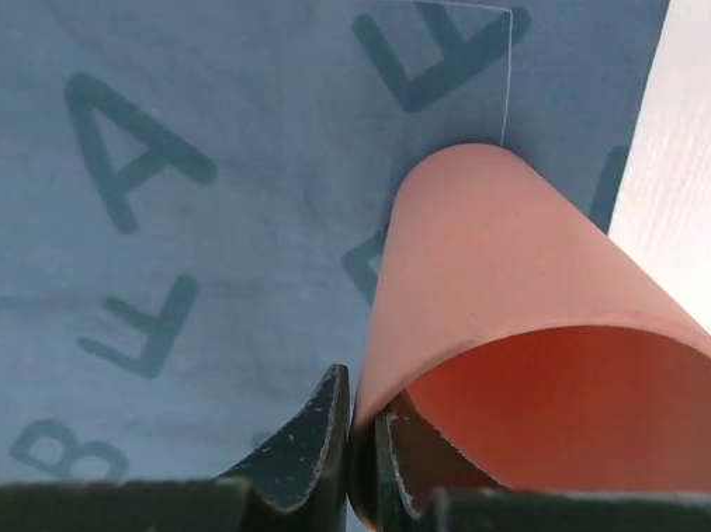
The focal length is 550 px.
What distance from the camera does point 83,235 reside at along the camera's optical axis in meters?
0.229

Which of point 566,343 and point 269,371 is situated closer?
point 566,343

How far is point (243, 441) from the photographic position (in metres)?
0.275

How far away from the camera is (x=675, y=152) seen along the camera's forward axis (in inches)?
8.26

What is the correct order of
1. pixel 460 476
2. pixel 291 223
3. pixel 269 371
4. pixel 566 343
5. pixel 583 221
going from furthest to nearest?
pixel 269 371 > pixel 291 223 > pixel 566 343 > pixel 583 221 > pixel 460 476

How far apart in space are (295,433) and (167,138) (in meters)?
0.153

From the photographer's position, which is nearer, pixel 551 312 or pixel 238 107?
pixel 551 312

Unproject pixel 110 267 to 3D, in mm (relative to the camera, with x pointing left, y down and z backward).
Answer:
(103, 1, -235)

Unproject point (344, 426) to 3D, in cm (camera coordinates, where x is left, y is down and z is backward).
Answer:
(0.2, 2.9, -9.7)

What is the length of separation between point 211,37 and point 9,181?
0.329 ft

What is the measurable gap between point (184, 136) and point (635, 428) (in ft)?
0.591

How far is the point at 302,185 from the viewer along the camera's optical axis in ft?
0.716

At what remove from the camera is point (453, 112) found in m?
0.205

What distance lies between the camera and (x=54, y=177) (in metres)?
0.219

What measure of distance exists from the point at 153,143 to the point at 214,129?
0.024m

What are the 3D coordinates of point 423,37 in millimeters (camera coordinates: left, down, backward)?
(-24, -80, -195)

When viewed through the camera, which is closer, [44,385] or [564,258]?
[564,258]

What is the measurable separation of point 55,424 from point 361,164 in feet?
0.653

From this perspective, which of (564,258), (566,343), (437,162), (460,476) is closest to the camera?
(460,476)

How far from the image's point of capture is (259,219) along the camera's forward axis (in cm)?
22.5

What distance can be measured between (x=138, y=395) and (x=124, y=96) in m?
0.137

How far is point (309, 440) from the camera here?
0.296 ft

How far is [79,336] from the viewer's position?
250 millimetres
